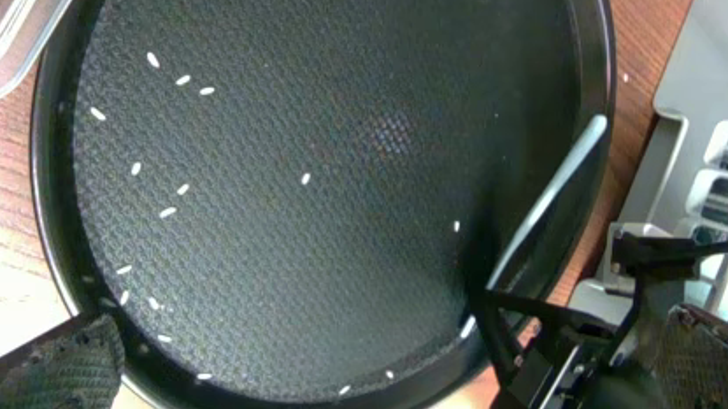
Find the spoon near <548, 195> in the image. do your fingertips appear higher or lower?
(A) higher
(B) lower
B

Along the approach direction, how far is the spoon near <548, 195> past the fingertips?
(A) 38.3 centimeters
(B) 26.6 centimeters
B

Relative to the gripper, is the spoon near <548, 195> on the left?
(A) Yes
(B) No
B

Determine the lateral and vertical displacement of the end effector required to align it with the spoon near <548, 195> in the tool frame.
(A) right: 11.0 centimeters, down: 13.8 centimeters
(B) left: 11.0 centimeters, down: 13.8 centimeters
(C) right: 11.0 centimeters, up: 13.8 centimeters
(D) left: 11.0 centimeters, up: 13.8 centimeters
A

